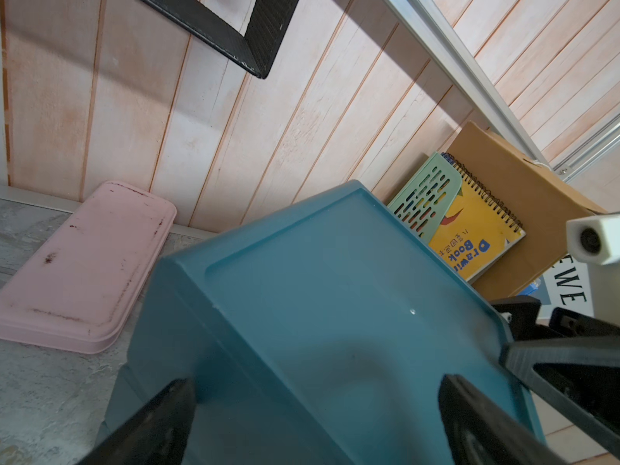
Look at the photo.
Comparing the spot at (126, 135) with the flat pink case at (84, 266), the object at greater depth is the spot at (126, 135).
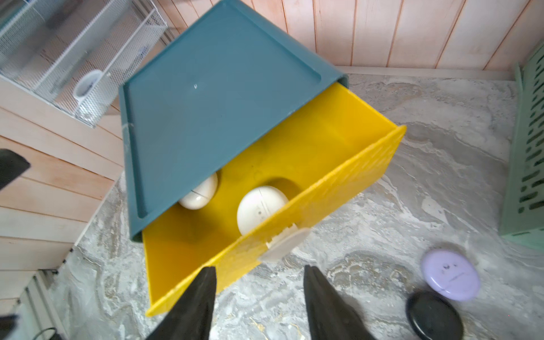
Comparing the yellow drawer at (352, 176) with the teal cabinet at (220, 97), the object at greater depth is the teal cabinet.
